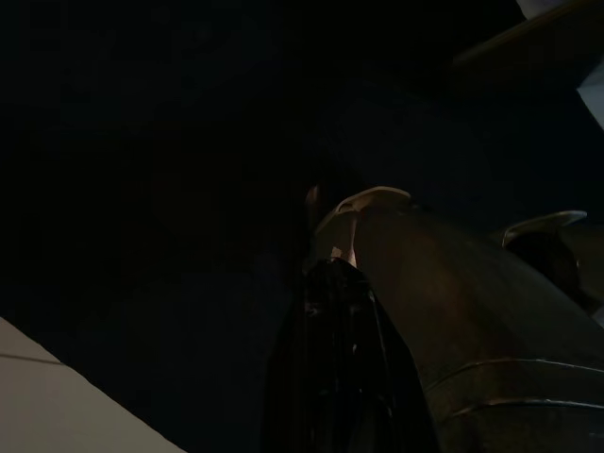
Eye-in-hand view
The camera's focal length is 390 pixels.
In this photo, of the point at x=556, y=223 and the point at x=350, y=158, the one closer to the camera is the point at x=556, y=223.
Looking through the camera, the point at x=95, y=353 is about 58cm away.
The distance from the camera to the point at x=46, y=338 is 57cm.
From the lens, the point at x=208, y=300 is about 60cm away.
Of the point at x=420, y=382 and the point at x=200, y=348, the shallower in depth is the point at x=420, y=382.
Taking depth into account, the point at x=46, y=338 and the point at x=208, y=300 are 24cm apart.
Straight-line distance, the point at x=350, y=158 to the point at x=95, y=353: 50cm.
